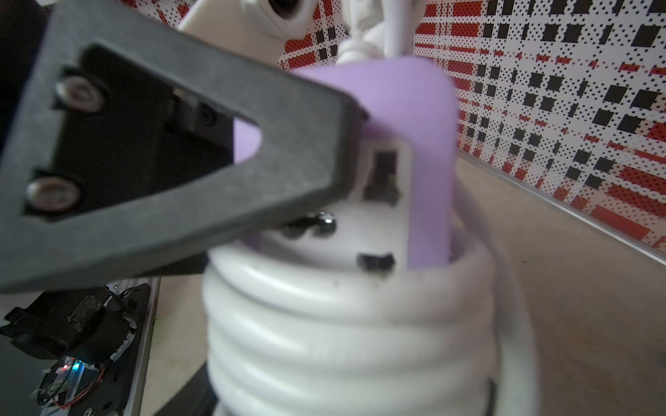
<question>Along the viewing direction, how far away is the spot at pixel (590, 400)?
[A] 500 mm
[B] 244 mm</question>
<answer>B</answer>
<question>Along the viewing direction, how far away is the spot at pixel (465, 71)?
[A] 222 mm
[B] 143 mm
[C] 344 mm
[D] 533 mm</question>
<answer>D</answer>
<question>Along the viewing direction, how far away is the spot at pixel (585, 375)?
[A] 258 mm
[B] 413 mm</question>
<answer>A</answer>
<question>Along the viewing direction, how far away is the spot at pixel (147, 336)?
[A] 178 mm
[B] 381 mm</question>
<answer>B</answer>
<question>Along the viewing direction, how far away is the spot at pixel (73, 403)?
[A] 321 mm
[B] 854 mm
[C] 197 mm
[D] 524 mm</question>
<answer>A</answer>
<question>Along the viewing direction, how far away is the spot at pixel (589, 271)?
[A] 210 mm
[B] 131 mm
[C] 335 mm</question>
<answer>C</answer>
